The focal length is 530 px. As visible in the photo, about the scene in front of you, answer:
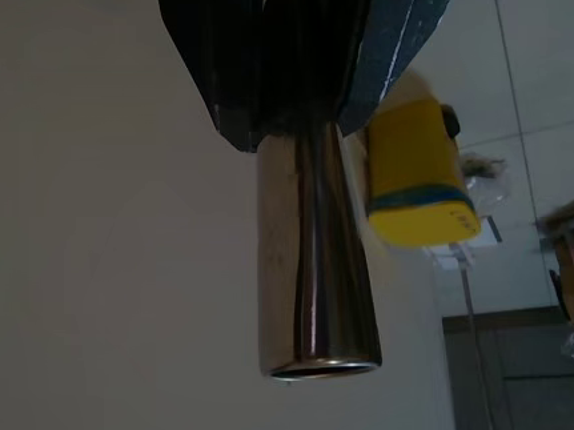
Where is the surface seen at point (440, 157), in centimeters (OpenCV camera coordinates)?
(28.5, -10.8, 101.8)

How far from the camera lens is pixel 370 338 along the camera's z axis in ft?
0.249

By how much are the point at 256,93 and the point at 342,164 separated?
0.018 m

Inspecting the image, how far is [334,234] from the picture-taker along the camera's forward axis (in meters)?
0.074

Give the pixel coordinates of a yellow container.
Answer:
(414, 175)

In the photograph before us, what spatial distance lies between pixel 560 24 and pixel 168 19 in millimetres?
1019

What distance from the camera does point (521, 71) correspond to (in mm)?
1015

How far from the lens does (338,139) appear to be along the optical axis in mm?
82

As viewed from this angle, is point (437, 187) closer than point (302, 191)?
No

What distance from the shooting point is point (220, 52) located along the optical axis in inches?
3.06

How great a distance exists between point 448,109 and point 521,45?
7.30 inches

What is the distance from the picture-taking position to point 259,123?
83mm

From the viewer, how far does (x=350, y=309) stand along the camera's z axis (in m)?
0.072

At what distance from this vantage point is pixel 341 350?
0.230 ft

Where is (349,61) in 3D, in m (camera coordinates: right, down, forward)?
(0.009, -0.022, 0.077)
